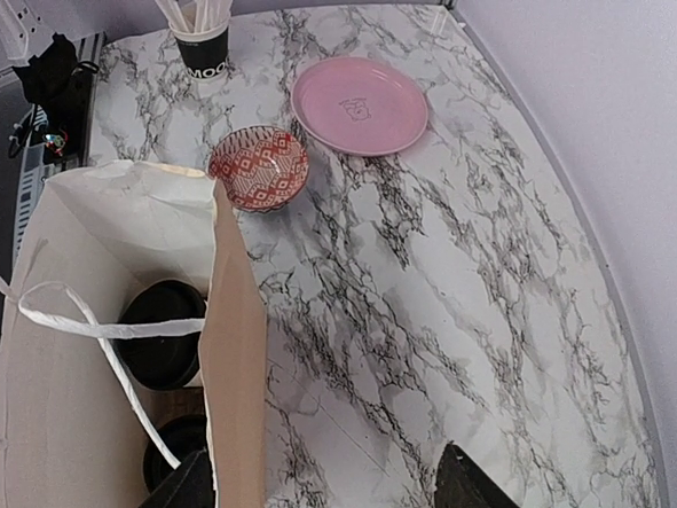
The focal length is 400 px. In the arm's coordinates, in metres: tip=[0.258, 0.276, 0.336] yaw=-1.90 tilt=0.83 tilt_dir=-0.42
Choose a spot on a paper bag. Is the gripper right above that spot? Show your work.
Paper bag: at (116, 228)
Spot straight below the gripper: (292, 432)
Offset right in the picture: about -0.120 m
Offset up in the picture: about 0.124 m
Picture right, in the arm's axes = (cos(yaw), sin(yaw)) = (cos(-1.90), sin(-1.90)) = (-0.323, -0.946)
Picture up, in the arm's axes = (-sin(yaw), cos(yaw)) = (0.946, -0.323)
Move = offset right * picture right + offset up * picture up = -0.120 * (-0.323, -0.946) + 0.124 * (0.946, -0.323) = (0.156, 0.073) m
Goal = tip + move = (0.258, 0.276) + (0.156, 0.073) = (0.414, 0.349) m
Distance to move = sqrt(0.156^2 + 0.073^2) = 0.172 m
Lined up (within 0.02 m)? 0.172 >= 0.02, so no
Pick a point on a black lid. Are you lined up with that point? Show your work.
Black lid: at (164, 361)
Spot straight below the gripper: (292, 432)
Offset right in the picture: about -0.102 m
Offset up in the picture: about 0.054 m
Picture right, in the arm's axes = (cos(yaw), sin(yaw)) = (cos(-1.90), sin(-1.90)) = (-0.323, -0.946)
Picture up, in the arm's axes = (-sin(yaw), cos(yaw)) = (0.946, -0.323)
Move = offset right * picture right + offset up * picture up = -0.102 * (-0.323, -0.946) + 0.054 * (0.946, -0.323) = (0.084, 0.079) m
Goal = tip + move = (0.258, 0.276) + (0.084, 0.079) = (0.342, 0.355) m
Distance to move = sqrt(0.084^2 + 0.079^2) = 0.115 m
Lined up (within 0.02 m)? 0.115 >= 0.02, so no
